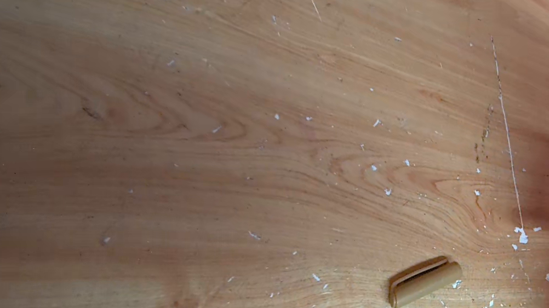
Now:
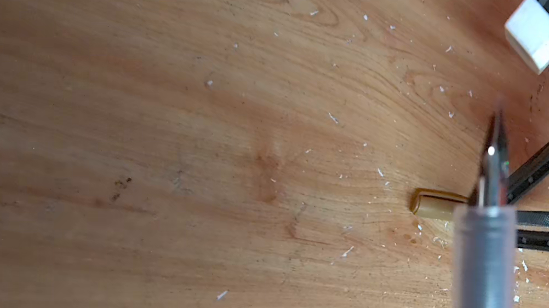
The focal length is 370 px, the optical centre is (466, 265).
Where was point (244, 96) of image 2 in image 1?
[148, 242]
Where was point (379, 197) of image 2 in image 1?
[318, 304]
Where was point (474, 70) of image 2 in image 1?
[409, 137]
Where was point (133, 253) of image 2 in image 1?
out of view
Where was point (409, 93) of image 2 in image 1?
[338, 183]
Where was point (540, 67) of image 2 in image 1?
moved
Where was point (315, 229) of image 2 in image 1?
out of view
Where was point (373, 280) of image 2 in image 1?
out of view
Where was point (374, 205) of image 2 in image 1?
out of view
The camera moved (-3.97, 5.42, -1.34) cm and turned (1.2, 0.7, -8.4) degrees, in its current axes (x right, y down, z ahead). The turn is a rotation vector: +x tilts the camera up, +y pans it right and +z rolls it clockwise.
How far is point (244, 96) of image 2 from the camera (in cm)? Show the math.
In image 1: (148, 242)
Lens distortion: small, but non-square pixels can throw off triangulation
Estimated depth ≈ 19.6 cm
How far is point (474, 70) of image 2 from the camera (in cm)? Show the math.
In image 1: (409, 137)
Lens distortion: small, but non-square pixels can throw off triangulation
Estimated depth ≈ 29.2 cm
